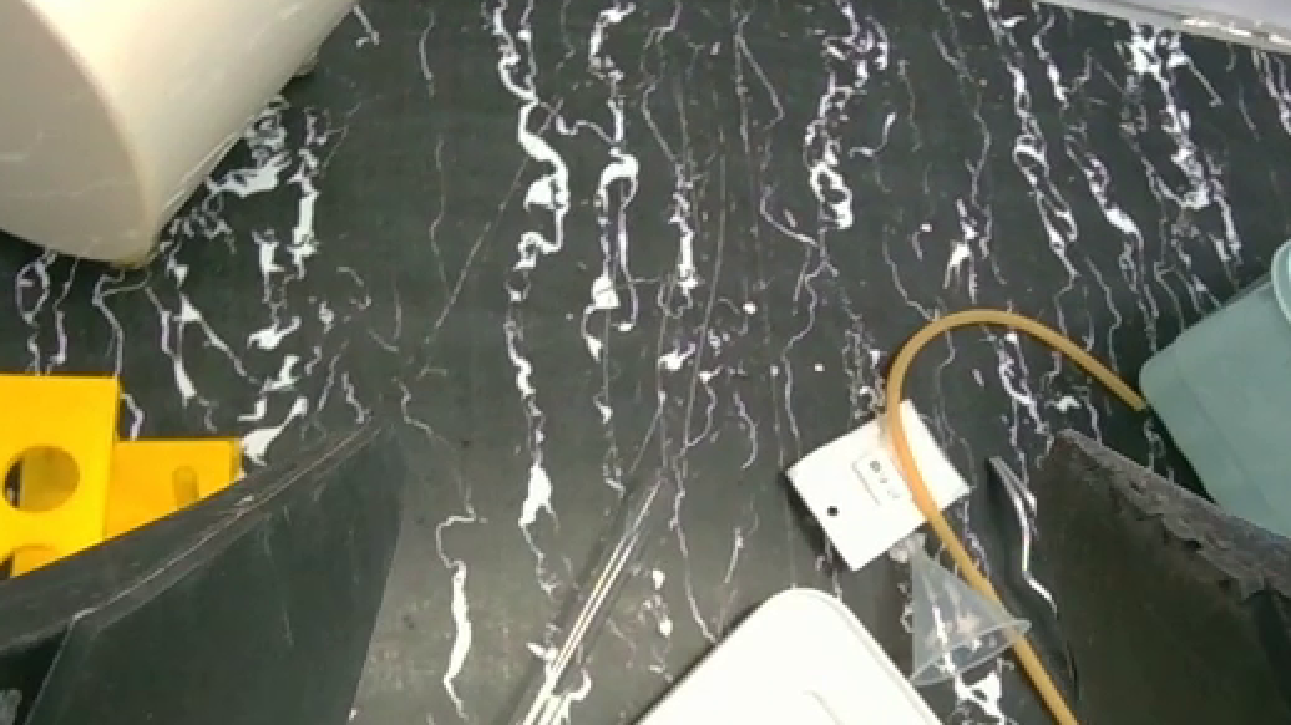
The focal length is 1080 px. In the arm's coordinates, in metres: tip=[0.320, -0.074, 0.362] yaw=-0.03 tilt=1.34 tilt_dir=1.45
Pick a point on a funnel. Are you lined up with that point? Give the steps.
Funnel: at (963, 629)
Where the gripper would land if it went straight down: (387, 702)
Error right in the image ≈ 0.279 m
Error up in the image ≈ 0.048 m
Image right, in the arm's axes = (cos(yaw), sin(yaw)) = (cos(-0.03), sin(-0.03)) = (1.000, -0.030)
Image up, in the arm's axes = (-sin(yaw), cos(yaw)) = (0.030, 1.000)
Move = error right × image right + error up × image up = 0.279 × (1.000, -0.030) + 0.048 × (0.030, 1.000) = (0.280, 0.040) m
Goal = tip + move = (0.320, -0.074) + (0.280, 0.040) = (0.600, -0.034) m
Distance to move = √(0.280² + 0.040²) = 0.283 m
Lined up (within 0.02 m)? 0.283 ≥ 0.02, so no
